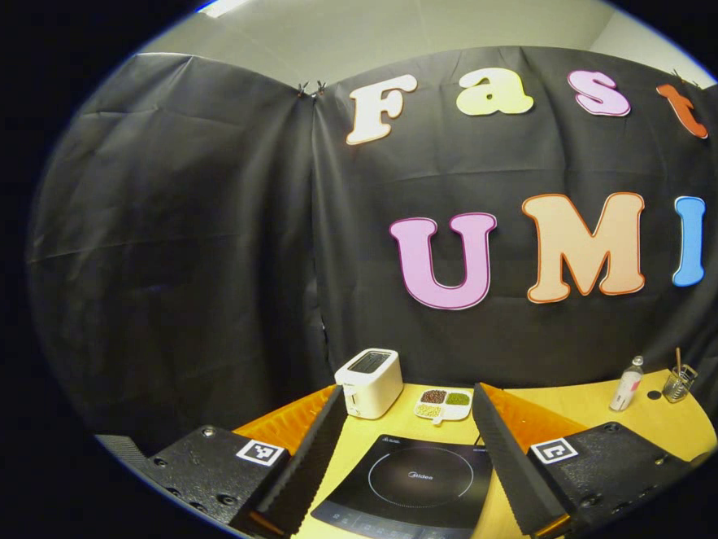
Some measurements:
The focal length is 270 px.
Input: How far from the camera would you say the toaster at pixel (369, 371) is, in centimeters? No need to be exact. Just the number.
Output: 62
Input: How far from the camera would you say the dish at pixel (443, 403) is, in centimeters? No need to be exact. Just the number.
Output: 59
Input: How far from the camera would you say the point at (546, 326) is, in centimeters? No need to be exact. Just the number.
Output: 57
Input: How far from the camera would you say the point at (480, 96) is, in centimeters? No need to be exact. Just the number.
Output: 58
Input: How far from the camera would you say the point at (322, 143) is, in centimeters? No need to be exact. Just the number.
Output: 89
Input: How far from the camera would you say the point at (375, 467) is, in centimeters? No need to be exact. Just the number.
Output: 35
